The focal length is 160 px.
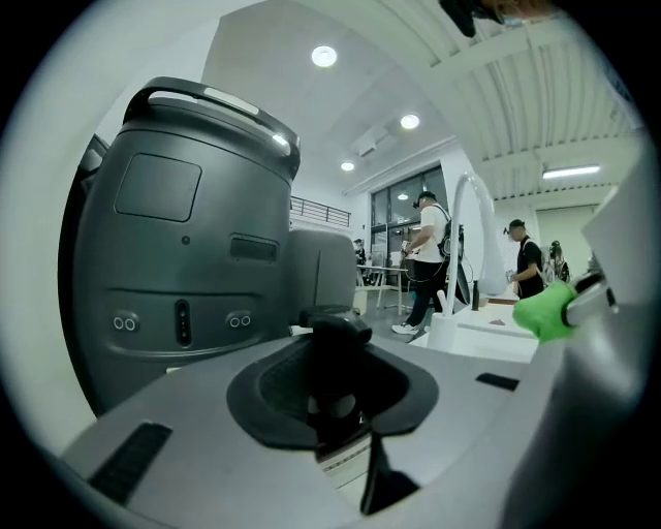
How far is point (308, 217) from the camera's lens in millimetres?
5760

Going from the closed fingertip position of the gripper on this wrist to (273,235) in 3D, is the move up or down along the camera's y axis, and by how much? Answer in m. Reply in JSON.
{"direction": "up", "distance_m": 0.115}

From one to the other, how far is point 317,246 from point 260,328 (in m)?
0.37

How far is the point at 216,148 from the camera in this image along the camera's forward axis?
247 millimetres

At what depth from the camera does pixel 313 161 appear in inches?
200.30

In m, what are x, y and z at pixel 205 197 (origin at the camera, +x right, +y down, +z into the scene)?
(-0.239, -0.120, 0.243)

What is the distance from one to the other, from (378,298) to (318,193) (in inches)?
192.52

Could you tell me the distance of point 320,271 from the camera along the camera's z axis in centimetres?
62.9

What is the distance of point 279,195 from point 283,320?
340mm

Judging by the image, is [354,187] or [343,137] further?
[354,187]

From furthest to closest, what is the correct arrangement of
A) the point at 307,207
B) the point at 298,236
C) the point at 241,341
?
1. the point at 307,207
2. the point at 298,236
3. the point at 241,341

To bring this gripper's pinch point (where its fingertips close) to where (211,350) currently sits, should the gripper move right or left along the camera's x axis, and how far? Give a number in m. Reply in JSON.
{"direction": "left", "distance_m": 0.244}

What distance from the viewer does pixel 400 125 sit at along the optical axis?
328.3 centimetres

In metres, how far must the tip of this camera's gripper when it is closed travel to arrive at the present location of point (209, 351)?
0.31

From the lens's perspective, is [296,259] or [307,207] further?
[307,207]

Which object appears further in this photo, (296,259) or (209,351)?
(296,259)

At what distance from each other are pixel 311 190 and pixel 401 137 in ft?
11.94

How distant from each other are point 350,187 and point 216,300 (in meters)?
6.83

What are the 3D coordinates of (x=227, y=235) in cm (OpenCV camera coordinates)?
(-20.2, -5.0, 28.1)

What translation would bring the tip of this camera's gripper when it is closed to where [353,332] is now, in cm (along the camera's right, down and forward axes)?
(0.8, -1.0, -2.3)

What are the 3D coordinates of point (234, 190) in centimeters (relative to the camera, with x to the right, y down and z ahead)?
(-19.9, -14.8, 28.7)

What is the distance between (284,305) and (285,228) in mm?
214

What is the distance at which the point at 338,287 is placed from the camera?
0.67 m

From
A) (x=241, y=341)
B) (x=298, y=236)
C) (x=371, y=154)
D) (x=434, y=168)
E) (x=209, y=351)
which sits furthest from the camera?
(x=371, y=154)

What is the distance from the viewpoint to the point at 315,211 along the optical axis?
590.6 cm

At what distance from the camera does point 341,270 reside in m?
0.66

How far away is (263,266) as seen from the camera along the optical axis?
346 mm
